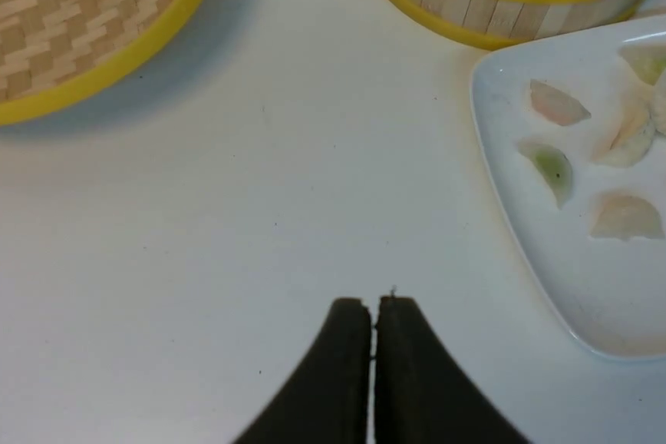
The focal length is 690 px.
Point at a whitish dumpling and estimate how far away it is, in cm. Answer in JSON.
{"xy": [561, 108], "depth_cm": 50.7}
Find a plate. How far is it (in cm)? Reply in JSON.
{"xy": [653, 299], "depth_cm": 45.3}
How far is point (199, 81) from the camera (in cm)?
50.5
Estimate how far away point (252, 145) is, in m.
0.48
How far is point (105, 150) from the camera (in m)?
0.48
